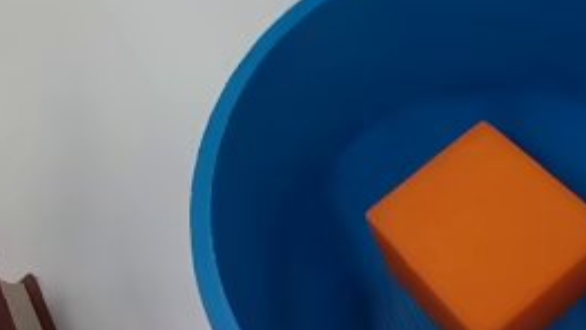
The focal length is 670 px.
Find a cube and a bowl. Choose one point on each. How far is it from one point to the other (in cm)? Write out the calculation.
Cube: pixel (489, 237), depth: about 21.2 cm
Bowl: pixel (235, 114), depth: about 20.9 cm
Difference in the image plane: about 8.8 cm
Depth difference = 21.2 - 20.9 = 0.3 cm
Straight-line distance = sqrt(difference in the image plane^2 + depth difference^2) = sqrt(8.8^2 + 0.3^2) = 8.8 cm
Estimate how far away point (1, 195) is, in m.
0.35
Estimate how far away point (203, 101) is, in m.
0.34
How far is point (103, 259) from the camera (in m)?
0.31
